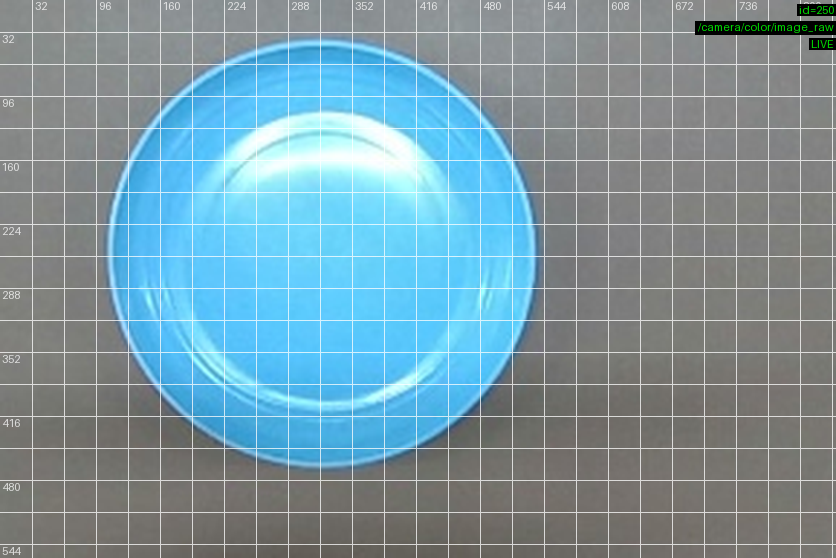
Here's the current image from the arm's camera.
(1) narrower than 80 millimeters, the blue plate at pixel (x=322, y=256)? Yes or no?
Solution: No.
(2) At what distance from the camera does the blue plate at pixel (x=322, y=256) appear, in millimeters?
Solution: Depth: 534 millimeters.
